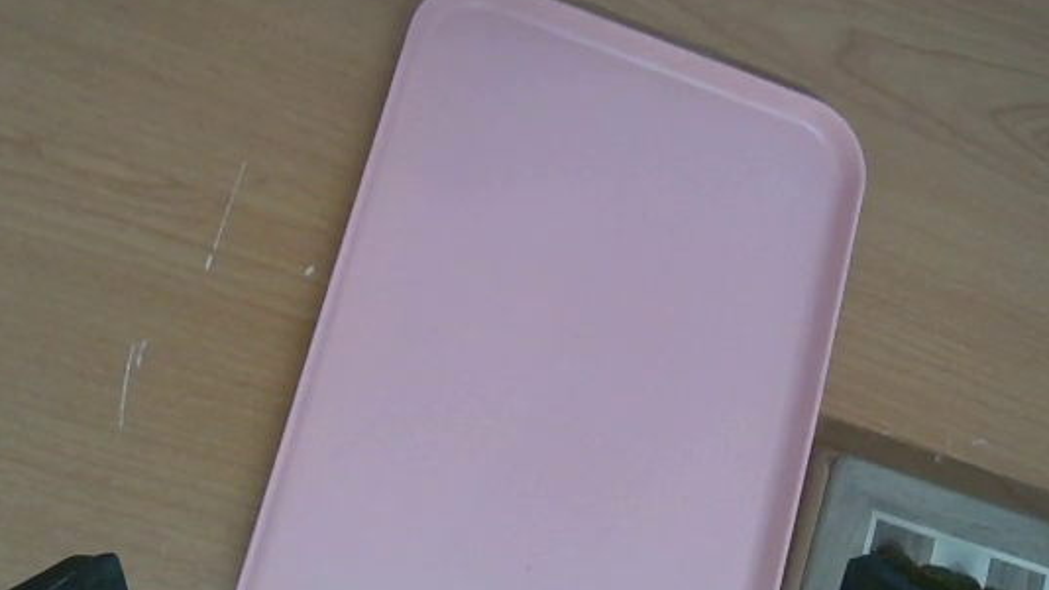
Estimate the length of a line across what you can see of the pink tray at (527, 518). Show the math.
Actual size ≈ 22.0 cm
Opposite edges: (319, 322), (809, 445)
Size in pixels = sqrt((809 - 319)^2 + (445 - 322)^2) = 505 px
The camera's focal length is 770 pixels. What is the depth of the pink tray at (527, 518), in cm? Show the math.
Distance from the camera = focal length * actual size / size in pixels = 770 * 22.0 / 505 = 33.5 cm
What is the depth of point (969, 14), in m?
0.392
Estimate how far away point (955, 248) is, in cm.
37.8
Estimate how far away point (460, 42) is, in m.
0.336
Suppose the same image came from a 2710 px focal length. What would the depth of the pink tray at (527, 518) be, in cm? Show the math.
Distance from the camera = focal length * actual size / size in pixels = 2710 * 22.0 / 505 = 118.1 cm
